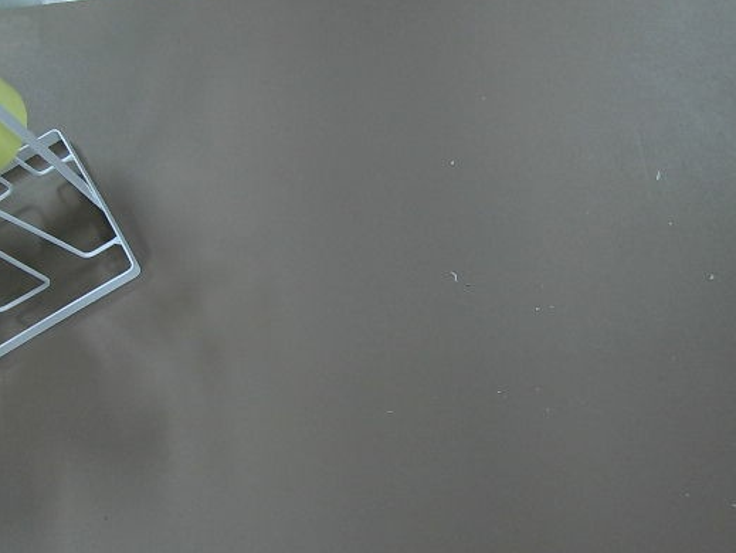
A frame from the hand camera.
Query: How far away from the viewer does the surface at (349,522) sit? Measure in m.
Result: 0.43 m
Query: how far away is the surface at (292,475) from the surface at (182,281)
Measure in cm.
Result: 16 cm
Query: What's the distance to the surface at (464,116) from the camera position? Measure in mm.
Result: 502 mm
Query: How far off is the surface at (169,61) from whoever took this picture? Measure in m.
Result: 0.52 m
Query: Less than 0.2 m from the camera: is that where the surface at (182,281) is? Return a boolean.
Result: false
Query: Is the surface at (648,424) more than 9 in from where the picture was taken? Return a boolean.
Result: true
